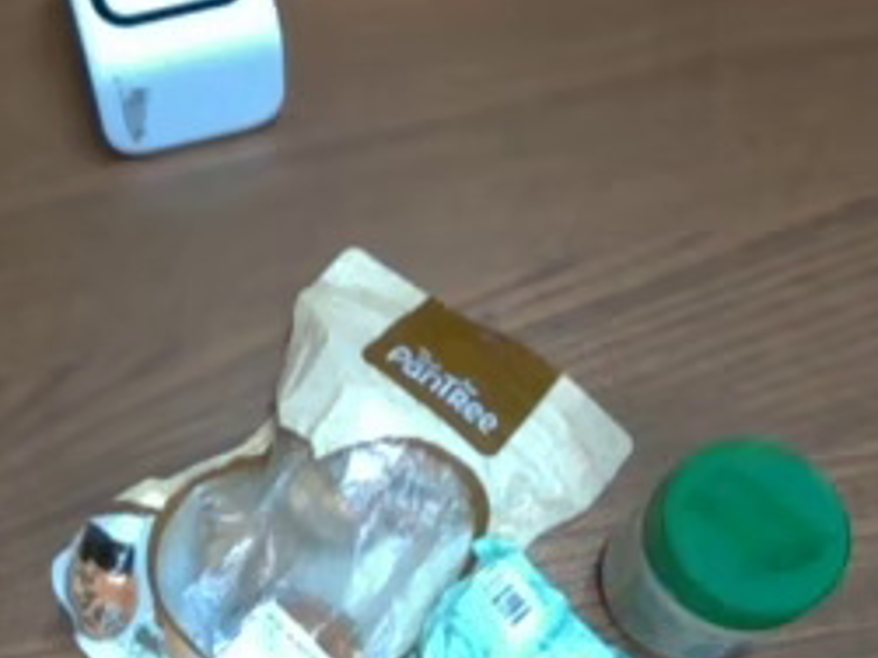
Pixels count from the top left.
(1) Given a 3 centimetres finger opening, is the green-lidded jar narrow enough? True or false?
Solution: false
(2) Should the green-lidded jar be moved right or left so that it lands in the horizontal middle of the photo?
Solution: left
